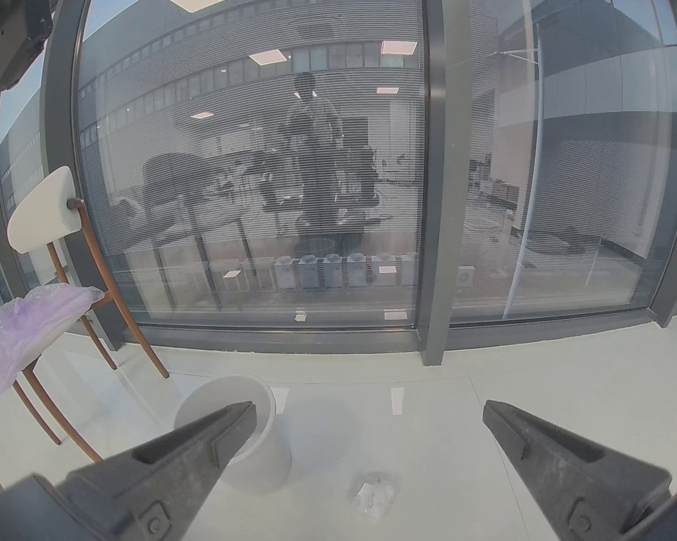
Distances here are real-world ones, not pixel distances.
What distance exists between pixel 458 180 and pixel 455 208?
69mm

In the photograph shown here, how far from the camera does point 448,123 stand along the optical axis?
0.457m

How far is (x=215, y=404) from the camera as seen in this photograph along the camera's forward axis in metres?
0.501

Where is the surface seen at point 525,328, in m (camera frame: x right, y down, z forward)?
(0.708, 0.213, 0.742)

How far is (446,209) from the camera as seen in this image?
539 millimetres

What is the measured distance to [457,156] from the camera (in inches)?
19.05

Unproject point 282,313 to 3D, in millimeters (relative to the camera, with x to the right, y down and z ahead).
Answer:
(-223, 168, 946)

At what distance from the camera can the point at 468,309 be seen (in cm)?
82.7

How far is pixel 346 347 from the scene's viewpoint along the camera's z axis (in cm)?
85.4

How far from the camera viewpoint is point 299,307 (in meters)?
0.930

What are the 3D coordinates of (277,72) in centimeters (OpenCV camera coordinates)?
(-18.9, -56.7, 58.6)

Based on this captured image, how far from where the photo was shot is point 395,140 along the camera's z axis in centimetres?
63.4

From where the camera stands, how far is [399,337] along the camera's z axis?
81.8 cm
